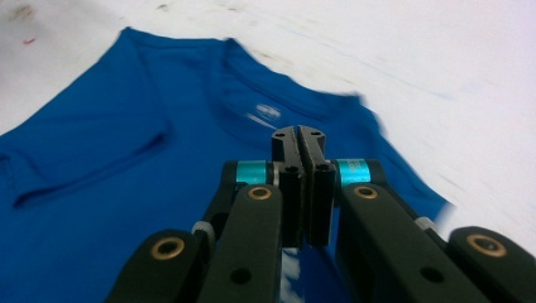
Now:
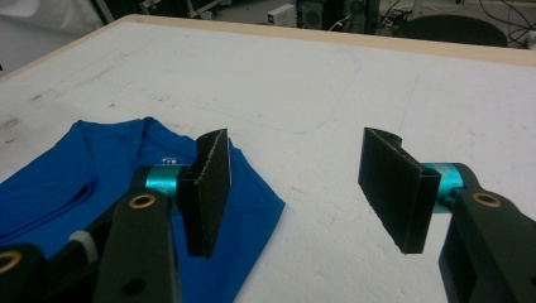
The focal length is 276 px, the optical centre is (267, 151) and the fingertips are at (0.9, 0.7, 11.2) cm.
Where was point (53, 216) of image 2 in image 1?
[123, 168]
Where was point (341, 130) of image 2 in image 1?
[499, 100]
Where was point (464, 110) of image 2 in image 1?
out of view
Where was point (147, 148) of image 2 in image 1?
[230, 84]
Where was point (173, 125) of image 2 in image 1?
[259, 53]
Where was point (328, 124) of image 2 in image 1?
[478, 87]
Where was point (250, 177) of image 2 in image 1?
[385, 152]
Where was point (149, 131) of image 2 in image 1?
[230, 59]
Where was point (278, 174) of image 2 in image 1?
[422, 154]
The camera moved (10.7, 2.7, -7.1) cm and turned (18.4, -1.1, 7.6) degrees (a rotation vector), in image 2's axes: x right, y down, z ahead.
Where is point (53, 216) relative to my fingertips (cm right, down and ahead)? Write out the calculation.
Match in image 1: (123, 168)
Lens distortion: small
Corrected for the turn = (123, 168) rotated by (-18.4, 1.1, -7.6) degrees = (127, 282)
Disparity in x = 127 - 53 = 74 px
Pixels from centre = 127 - 267 = -140 px
Depth = (focal length * move right - pixels from centre * move ahead) / disparity = (276 * 10.7 - (-140) * (-7.1)) / 74 = (2953.2 - 994) / 74 = 1959.2 / 74 = 26.5 cm
Right of the camera ~ -20.8 cm
Down from the camera ~ 6.4 cm
From the fingertips = (right, down, depth) - fingertips = (-20.8, 6.4, 26.5) - (0.9, 0.7, 11.2) = (-21.7, 5.7, 15.3) cm
Between the fingers? no
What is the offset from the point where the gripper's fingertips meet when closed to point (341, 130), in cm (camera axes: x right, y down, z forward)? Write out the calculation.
Match in image 1: (499, 100)
Lens distortion: small
Corrected for the turn = (499, 100) rotated by (-18.4, 1.1, -7.6) degrees = (499, 159)
Disparity in x = 499 - 341 = 158 px
Pixels from centre = 499 - 267 = 232 px
Depth = (focal length * move right - pixels from centre * move ahead) / disparity = (276 * 10.7 - 232 * (-7.1)) / 158 = (2953.2 - (-1647.2)) / 158 = 4600.4 / 158 = 29.1 cm
Right of the camera = (x - centre x) * depth / focal length = (341 - 267) * 29.1 / 276 = 7.8 cm
Down from the camera = (y - centre y) * depth / focal length = (130 - 151) * 29.1 / 276 = -2.2 cm
From the fingertips = (right, down, depth) - fingertips = (7.8, -2.2, 29.1) - (0.9, 0.7, 11.2) = (6.9, -2.9, 17.9) cm
Between the fingers? no
